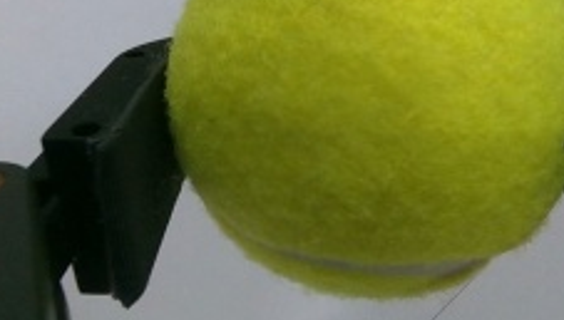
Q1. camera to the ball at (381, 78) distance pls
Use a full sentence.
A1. The distance from the camera to the ball at (381, 78) is 2.8 inches.

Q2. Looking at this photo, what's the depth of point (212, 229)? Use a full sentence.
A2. From the viewpoint of this photo, point (212, 229) is 9.4 inches away.

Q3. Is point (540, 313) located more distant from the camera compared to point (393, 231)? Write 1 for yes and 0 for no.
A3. 1

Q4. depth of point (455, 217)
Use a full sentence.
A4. Seen from the camera, point (455, 217) lies at a depth of 3.0 inches.

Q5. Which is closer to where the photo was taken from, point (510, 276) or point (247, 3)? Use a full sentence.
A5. Of point (510, 276) and point (247, 3), the lower depth value goes to point (247, 3).

